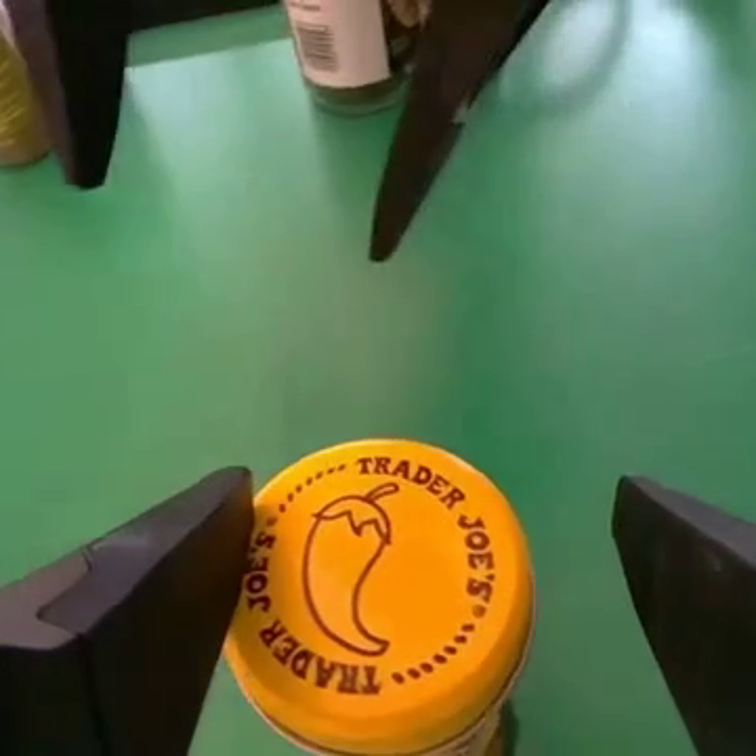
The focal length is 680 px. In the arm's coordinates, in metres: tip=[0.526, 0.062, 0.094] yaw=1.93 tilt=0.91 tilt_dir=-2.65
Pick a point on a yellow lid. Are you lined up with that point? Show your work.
Yellow lid: at (383, 610)
Spot straight below the gripper: (436, 503)
Gap right in the image ≈ -0.007 m
Gap up in the image ≈ -0.019 m
Image right, in the arm's axes = (cos(yaw), sin(yaw)) = (cos(1.93), sin(1.93)) = (-0.352, 0.936)
Image up, in the arm's axes = (-sin(yaw), cos(yaw)) = (-0.936, -0.352)
Move = gap right · image right + gap up · image up = -0.007 · (-0.352, 0.936) + (-0.019) · (-0.936, -0.352) = (0.020, 0.000) m
Target = tip + move = (0.526, 0.062) + (0.020, 0.000) = (0.546, 0.062) m
Distance to move = √(0.020² + 0.000²) = 0.02000 m
Lined up (within 0.02 m)? 0.02000 ≥ 0.02, so no
